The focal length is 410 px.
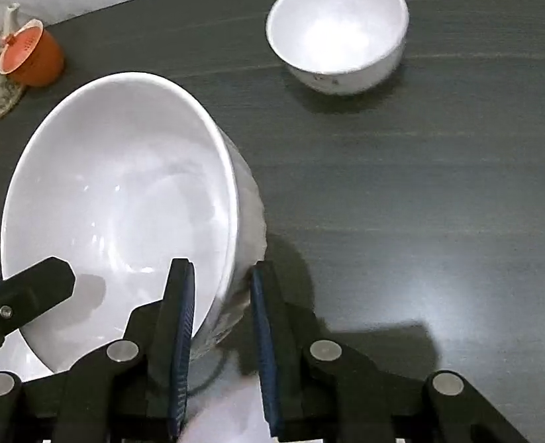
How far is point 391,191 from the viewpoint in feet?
0.999

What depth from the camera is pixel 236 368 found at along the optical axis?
303 millimetres

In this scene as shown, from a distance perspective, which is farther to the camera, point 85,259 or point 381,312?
point 381,312

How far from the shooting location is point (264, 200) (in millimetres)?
335

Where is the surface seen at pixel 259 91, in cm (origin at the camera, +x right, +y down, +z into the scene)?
(-1.1, -11.9, 36.4)

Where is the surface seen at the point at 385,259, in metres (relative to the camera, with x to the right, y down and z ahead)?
(0.083, 0.030, 0.293)

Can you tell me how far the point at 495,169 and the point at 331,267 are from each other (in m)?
0.149

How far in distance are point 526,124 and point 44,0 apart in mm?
629

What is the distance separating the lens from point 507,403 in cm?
23.6

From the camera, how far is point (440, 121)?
0.305 metres

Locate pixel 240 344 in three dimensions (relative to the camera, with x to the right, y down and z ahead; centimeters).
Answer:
(-2.3, 9.6, 30.7)

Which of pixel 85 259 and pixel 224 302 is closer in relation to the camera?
pixel 224 302

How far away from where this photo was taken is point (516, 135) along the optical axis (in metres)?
0.282

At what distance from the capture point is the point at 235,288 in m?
0.114

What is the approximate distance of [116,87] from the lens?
0.434 ft

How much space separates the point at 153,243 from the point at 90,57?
407 millimetres

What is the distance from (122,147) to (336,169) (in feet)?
0.655

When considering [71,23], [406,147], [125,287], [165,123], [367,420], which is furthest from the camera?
[71,23]

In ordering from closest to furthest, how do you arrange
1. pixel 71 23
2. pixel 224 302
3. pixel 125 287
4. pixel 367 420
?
pixel 367 420 < pixel 224 302 < pixel 125 287 < pixel 71 23

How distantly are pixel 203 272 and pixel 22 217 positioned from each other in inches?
3.13

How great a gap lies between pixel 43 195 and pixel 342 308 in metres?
0.216

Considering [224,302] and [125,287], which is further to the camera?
[125,287]

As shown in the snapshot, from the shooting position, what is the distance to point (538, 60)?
288 millimetres
